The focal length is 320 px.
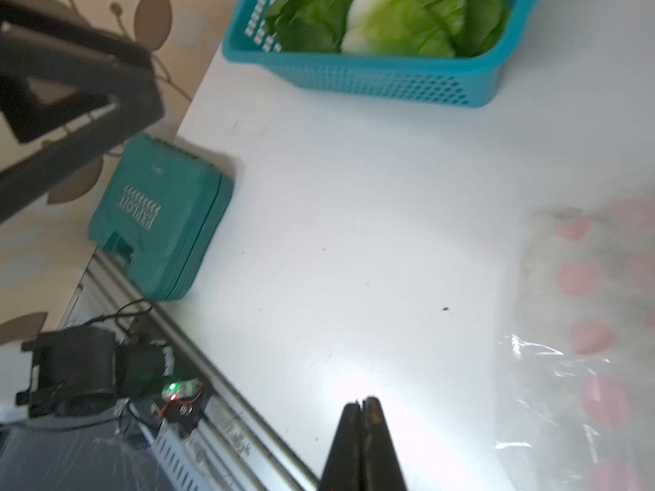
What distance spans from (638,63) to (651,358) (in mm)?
233

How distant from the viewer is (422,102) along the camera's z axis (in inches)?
14.13

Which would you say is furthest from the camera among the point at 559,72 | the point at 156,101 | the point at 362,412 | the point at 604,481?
the point at 559,72

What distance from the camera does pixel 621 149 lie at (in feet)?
0.82

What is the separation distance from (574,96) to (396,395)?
1.023 ft

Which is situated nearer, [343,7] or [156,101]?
[156,101]

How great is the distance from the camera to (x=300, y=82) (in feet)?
1.44

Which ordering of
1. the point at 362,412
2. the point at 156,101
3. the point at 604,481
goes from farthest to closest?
the point at 604,481 → the point at 156,101 → the point at 362,412

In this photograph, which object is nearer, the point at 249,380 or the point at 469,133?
the point at 469,133

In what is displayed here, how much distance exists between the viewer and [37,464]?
568 millimetres

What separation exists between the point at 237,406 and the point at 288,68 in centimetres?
38.2

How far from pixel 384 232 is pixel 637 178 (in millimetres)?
221

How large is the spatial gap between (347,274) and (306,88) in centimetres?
26.1

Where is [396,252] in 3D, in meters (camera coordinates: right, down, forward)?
(0.075, 0.006, 0.337)

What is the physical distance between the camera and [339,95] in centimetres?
42.6

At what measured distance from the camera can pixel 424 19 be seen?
10.89 inches

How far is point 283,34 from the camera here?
376 mm

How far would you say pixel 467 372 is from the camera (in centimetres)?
27.8

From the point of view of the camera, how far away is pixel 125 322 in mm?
551

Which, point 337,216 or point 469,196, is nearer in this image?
point 469,196

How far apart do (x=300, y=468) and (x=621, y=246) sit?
354mm

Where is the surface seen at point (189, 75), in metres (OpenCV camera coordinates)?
(-0.273, -0.321, 0.669)

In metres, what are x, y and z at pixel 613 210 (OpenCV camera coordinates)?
(0.236, -0.027, 0.245)
